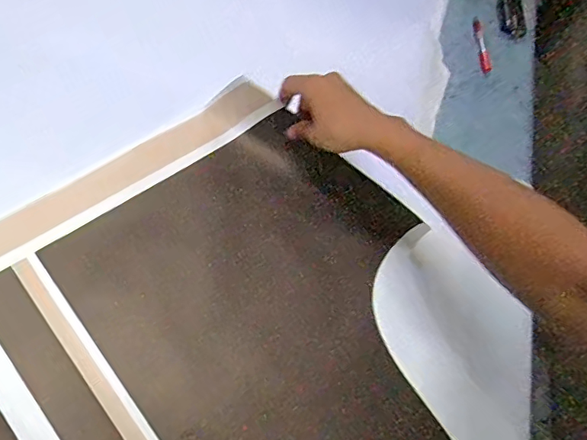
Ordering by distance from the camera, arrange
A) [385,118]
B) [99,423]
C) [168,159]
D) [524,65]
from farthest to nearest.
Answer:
[524,65], [168,159], [385,118], [99,423]

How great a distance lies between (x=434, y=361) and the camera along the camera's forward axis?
23.39 inches

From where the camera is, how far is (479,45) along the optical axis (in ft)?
2.866

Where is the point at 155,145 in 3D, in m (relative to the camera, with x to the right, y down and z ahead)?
(-0.151, -0.082, 0.561)

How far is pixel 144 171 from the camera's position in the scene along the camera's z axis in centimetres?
55.9

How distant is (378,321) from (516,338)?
0.181 m

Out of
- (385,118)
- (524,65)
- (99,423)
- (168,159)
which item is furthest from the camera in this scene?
(524,65)

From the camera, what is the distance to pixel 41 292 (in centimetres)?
48.6

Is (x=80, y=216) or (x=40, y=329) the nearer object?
(x=40, y=329)

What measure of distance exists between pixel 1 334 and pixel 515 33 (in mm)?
926

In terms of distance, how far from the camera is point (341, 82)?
21.02 inches

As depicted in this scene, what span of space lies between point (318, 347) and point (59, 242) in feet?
0.954

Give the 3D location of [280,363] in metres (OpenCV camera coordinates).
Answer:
(-0.015, 0.154, 0.567)

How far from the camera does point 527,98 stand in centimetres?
77.2

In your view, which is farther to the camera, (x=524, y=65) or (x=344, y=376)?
(x=524, y=65)

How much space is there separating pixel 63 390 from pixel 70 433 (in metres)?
0.037

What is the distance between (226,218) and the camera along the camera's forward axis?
574mm

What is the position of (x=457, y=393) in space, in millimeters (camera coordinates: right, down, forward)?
(181, 192, 592)

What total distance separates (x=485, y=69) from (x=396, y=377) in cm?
53.7

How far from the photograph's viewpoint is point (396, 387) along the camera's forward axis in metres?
0.571

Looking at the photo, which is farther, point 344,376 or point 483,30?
point 483,30

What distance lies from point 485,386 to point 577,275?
24.2 centimetres

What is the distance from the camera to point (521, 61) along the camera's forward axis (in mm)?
883
